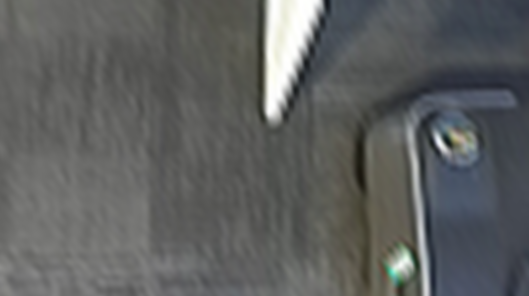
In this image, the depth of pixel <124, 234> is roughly 768 millimetres.
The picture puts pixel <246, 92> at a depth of 839 millimetres.
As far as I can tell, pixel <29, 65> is 811 millimetres from the camera.
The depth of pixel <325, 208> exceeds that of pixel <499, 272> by 295 millimetres.
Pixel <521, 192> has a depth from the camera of 548 millimetres.
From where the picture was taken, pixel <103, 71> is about 822 millimetres away.
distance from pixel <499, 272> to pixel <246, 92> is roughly 500 millimetres
